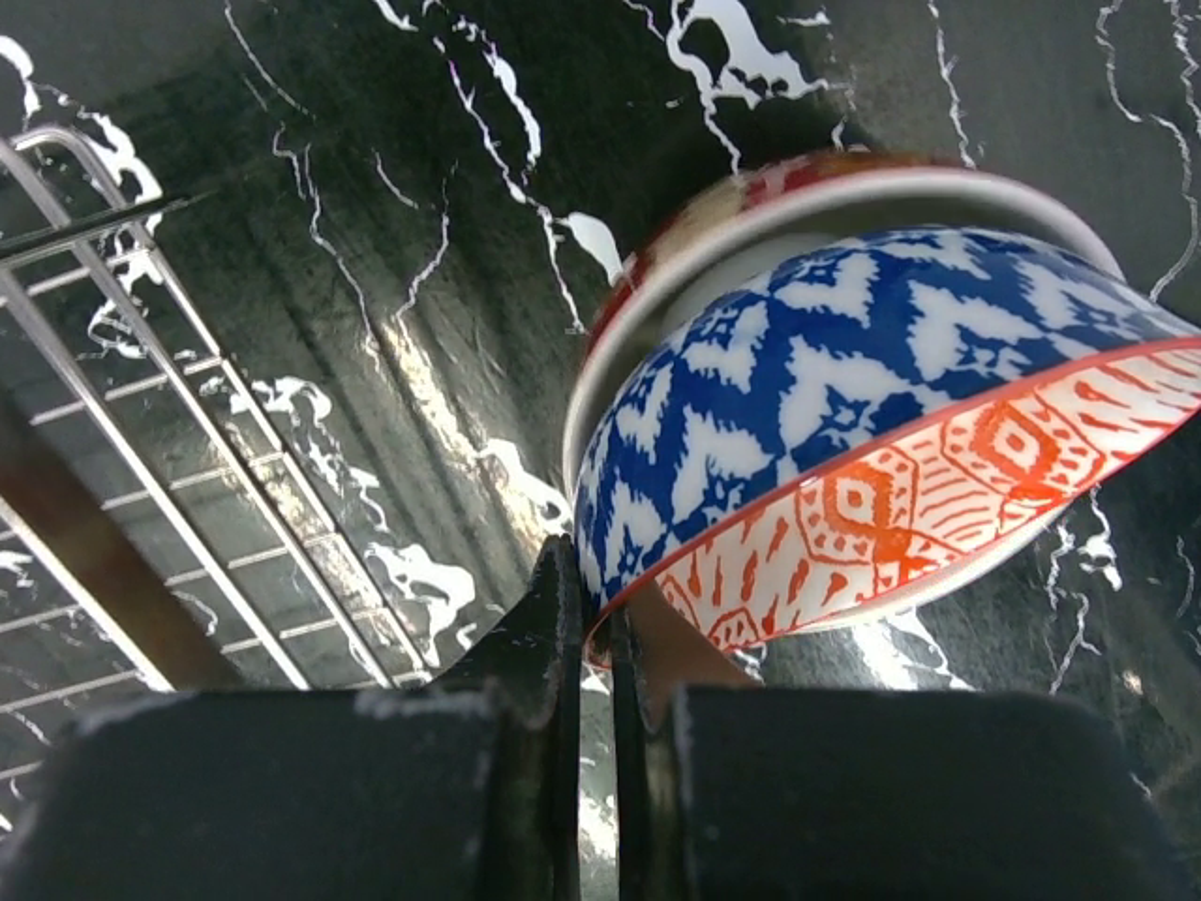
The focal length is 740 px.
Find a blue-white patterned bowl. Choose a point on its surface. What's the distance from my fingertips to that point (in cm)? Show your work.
Where the fingertips would meet: at (599, 554), depth ≈ 14.9 cm
Blue-white patterned bowl: at (903, 395), depth ≈ 8.2 cm
Forward = object depth - fingertip depth = 8.2 - 14.9 = -6.7 cm
Right of the fingertips ≈ 3.5 cm
Down from the fingertips ≈ -2.6 cm
Straight-line distance = sqrt(forward^2 + right^2 + down^2) = sqrt((-6.7)^2 + 3.5^2 + (-2.6)^2) = 8.0 cm
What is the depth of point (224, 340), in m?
0.213
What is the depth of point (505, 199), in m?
0.192
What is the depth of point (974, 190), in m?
0.124
